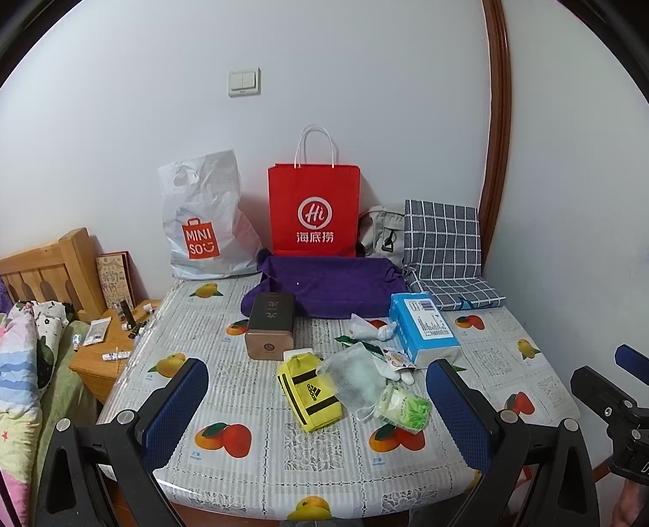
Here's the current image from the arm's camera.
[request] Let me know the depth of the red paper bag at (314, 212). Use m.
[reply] 0.652 meters
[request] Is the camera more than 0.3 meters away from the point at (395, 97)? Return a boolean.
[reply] true
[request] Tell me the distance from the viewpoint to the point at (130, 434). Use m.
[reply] 0.049 meters
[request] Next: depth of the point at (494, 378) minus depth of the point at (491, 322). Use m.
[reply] -0.150 meters
